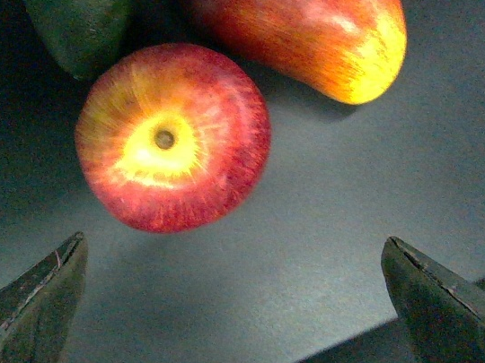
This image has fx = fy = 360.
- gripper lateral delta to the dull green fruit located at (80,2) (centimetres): left: 6
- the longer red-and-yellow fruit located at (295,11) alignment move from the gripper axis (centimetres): right: 3, up: 5
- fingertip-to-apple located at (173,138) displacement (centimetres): left: 2, up: 1, forward: 4
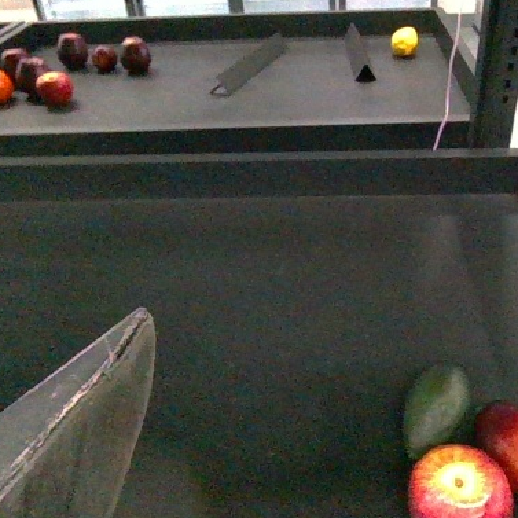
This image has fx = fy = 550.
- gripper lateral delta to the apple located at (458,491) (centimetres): right: 9
